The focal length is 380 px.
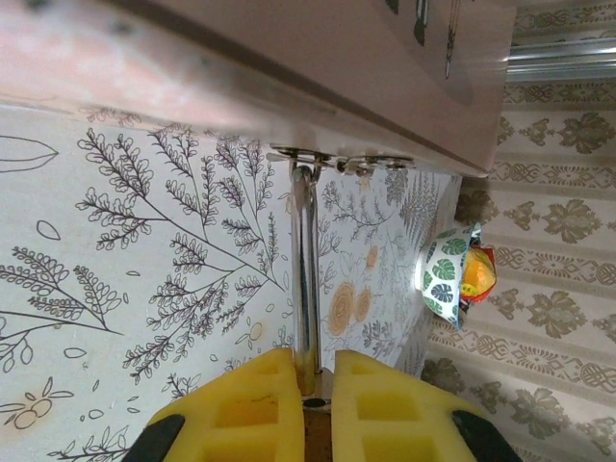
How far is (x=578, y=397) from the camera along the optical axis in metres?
0.51

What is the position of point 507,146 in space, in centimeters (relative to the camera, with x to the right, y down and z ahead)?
(33.0, -14.2, 62.5)

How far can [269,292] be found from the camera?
0.617ft

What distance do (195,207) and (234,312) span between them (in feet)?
0.18

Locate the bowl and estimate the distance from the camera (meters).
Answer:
(445,279), 0.383 meters

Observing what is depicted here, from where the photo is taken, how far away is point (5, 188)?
88 mm

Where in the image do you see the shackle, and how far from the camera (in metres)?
(306, 279), 0.082 metres

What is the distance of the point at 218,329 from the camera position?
16.0 cm

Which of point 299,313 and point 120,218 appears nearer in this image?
point 299,313

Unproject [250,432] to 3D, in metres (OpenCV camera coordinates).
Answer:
(-0.010, 0.032, 0.059)

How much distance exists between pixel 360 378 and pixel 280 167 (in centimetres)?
12.3

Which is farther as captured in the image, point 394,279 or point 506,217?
point 506,217

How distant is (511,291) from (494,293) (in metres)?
0.03

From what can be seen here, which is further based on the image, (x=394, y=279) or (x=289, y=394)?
(x=394, y=279)

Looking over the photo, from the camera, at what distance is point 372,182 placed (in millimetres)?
279

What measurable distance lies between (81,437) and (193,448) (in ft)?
0.27

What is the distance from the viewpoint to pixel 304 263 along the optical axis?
0.08 meters

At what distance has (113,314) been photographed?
11.7 centimetres

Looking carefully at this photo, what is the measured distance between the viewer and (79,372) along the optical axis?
0.361ft
